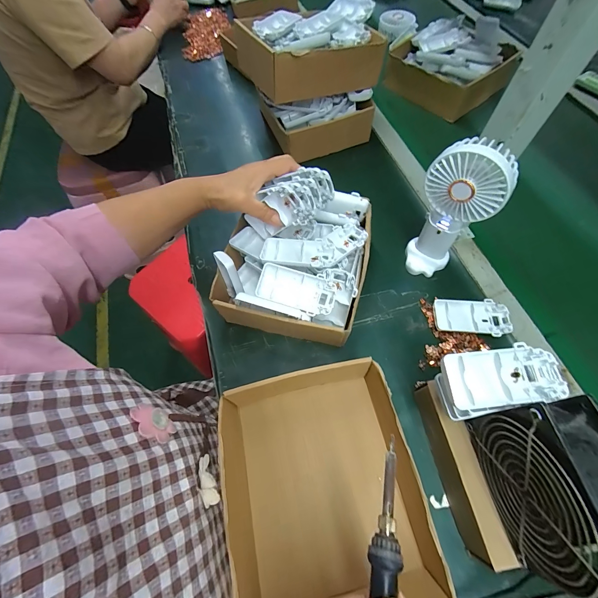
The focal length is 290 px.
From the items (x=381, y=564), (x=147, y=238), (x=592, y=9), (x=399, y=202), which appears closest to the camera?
(x=381, y=564)

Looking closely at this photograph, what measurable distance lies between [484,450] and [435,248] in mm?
257

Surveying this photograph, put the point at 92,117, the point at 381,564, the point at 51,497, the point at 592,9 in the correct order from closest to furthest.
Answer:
the point at 51,497
the point at 381,564
the point at 592,9
the point at 92,117

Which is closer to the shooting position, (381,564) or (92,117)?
(381,564)

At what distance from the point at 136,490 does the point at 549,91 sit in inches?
19.48

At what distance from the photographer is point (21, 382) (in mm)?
194

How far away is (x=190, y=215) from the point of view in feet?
1.270

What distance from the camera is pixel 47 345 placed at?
24.5 cm

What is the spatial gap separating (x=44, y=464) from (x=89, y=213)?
0.280 meters

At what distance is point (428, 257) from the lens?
440mm

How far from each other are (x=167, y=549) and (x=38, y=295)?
9.09 inches

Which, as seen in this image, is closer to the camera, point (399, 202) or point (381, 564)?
point (381, 564)

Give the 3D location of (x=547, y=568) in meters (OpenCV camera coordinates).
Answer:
(0.186, 0.201, 0.226)

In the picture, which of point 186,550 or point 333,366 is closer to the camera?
point 186,550

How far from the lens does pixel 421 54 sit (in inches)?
23.16

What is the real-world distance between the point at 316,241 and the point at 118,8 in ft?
3.945

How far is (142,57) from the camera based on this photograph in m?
0.786

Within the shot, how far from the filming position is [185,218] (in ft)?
1.277

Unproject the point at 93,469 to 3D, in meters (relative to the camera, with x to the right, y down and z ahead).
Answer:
(-0.133, 0.110, 0.193)

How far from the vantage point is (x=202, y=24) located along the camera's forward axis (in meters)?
0.826

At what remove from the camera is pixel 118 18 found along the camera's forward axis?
3.272ft

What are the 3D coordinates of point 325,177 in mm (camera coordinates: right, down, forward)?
(34, -156, 369)

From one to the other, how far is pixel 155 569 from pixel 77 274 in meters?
0.285
